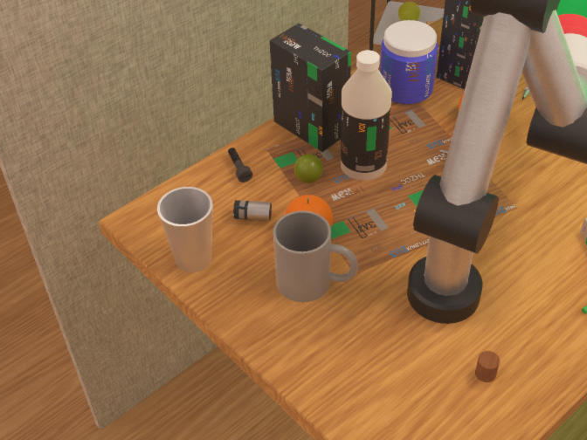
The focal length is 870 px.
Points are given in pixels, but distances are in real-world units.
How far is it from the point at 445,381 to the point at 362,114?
373mm

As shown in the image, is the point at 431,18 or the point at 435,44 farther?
the point at 431,18

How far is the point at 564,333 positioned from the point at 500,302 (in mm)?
87

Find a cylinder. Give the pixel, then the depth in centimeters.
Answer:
(486, 366), 100.7 centimeters

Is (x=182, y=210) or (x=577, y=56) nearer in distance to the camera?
(x=577, y=56)

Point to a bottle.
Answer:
(365, 120)

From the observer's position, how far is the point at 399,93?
1.358 metres

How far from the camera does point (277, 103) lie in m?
1.322

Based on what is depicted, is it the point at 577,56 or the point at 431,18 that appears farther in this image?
the point at 431,18

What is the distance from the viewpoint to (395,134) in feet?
4.365

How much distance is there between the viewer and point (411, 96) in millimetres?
1359

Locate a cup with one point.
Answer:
(189, 237)

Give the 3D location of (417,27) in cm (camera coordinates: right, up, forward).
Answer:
(19.1, 29.5, 133.9)

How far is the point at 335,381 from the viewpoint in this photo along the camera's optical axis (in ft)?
3.383

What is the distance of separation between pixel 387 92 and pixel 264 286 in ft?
1.014

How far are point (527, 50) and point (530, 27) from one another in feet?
0.091

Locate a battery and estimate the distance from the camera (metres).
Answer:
(252, 210), 1.197 metres

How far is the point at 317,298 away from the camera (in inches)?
43.90

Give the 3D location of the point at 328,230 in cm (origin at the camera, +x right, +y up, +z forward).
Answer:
(4.3, -1.3, 107.7)

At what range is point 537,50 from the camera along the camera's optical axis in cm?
90.6

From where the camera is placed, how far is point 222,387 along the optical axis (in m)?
2.131
